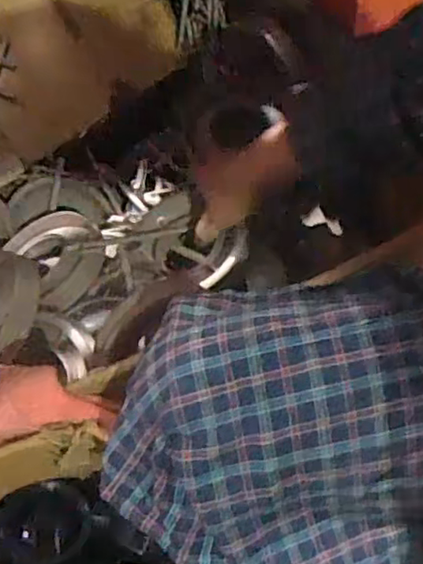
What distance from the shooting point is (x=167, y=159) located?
2.307ft

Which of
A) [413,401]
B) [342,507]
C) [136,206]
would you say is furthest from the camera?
[136,206]

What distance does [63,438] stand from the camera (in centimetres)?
44.7

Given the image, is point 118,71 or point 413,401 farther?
point 118,71

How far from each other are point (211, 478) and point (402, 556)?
15.1cm

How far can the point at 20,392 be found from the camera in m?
0.45

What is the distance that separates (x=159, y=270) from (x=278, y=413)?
0.29 m

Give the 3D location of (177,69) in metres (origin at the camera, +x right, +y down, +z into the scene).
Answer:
(-0.032, -0.235, 0.714)

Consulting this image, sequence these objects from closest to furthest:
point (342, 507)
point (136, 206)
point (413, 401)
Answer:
point (413, 401) → point (342, 507) → point (136, 206)

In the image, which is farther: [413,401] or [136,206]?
[136,206]

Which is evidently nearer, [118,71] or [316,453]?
[316,453]

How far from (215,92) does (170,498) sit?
0.47 metres

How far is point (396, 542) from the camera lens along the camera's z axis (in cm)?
39.0

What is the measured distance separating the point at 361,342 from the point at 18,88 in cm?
54.5

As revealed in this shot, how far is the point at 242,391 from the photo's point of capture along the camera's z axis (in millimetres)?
358

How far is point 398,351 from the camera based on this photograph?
1.154ft

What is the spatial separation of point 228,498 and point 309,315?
0.12 meters

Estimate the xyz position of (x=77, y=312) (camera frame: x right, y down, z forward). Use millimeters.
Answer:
(-127, 33, 617)

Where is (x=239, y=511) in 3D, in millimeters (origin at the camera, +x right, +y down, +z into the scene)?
(19, 143, 367)

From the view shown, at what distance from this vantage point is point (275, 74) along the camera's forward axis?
67.9 centimetres

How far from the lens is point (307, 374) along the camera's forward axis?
1.169 feet

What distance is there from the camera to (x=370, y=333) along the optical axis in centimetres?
36.2
